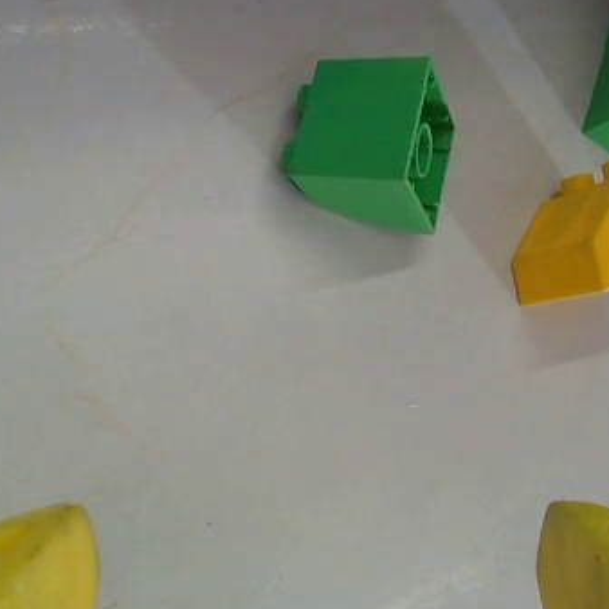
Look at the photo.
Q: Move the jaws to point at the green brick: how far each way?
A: Right 1.2 cm, up 3.0 cm.
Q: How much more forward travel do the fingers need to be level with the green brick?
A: Approximately 8.8 cm.
